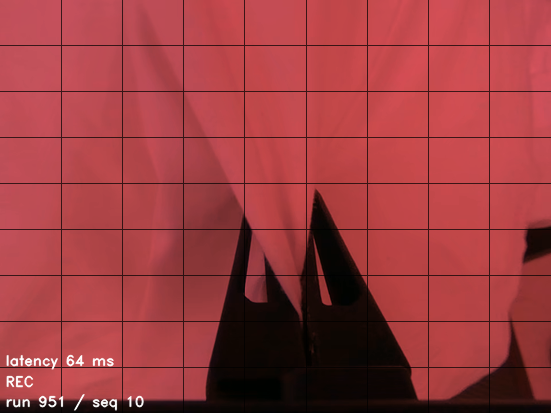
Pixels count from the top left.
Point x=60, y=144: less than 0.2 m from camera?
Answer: yep
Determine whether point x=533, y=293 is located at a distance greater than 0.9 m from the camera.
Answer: nope
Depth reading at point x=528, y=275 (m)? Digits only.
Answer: 0.409
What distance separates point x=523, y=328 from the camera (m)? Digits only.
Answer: 0.394
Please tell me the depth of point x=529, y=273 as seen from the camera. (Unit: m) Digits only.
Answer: 0.410
